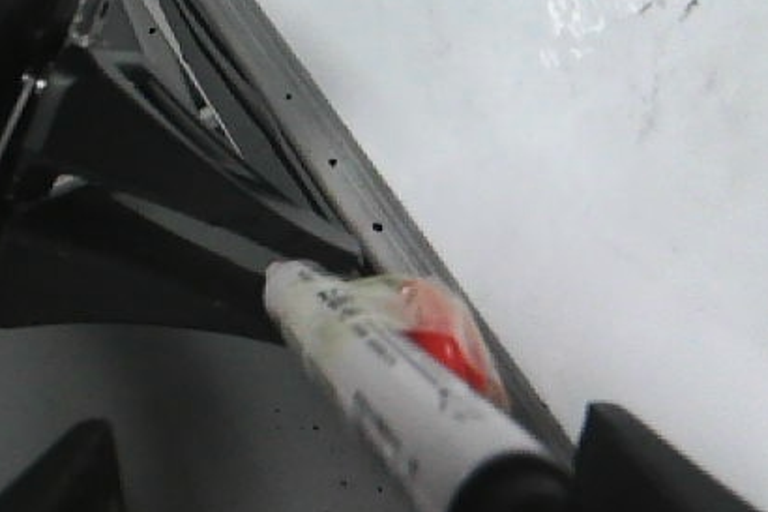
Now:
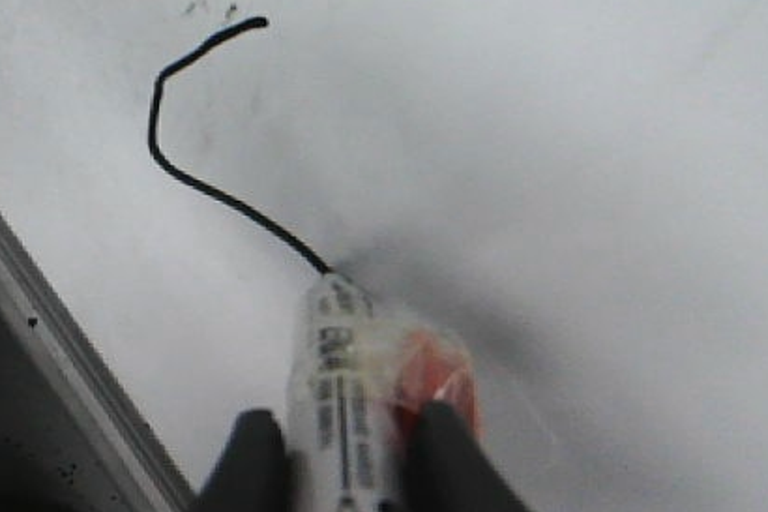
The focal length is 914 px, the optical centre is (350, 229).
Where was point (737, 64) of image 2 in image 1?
out of view
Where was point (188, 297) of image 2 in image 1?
[611, 272]
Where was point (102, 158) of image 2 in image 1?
[529, 149]
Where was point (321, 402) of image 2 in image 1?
moved
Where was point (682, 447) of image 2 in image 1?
out of view
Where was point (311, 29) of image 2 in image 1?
out of view
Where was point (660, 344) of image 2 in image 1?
out of view
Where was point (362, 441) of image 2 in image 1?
moved
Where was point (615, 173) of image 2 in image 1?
out of view
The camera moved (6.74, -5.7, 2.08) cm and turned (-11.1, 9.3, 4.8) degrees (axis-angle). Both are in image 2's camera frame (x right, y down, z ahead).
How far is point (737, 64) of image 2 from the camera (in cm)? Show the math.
Same point in image 1: out of view, so can't triangulate
Depth by eye ≈ 15.1 cm
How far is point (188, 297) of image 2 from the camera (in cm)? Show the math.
Same point in image 1: (611, 272)
Lens distortion: small
Corrected for the turn = (611, 272) rotated by (11.1, -9.3, -4.8) degrees = (453, 80)
Shift in x = 453 − 188 = 265 px
Pixels from centre = 453 − 350 = 103 px
Depth = (focal length × move right − pixels from centre × move ahead) ÷ shift = (914 × 6.74 − 103 × 2.08) ÷ 265 = (6160.36 − 214.24) ÷ 265 = 5946.12 ÷ 265 = 22.4 cm
